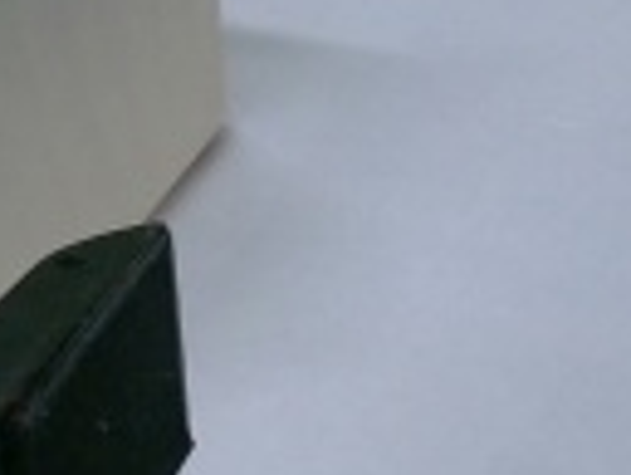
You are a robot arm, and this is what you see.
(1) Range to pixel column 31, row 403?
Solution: 74mm
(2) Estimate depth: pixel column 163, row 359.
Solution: 100mm
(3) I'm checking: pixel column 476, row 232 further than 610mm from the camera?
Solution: no
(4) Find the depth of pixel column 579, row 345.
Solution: 229mm
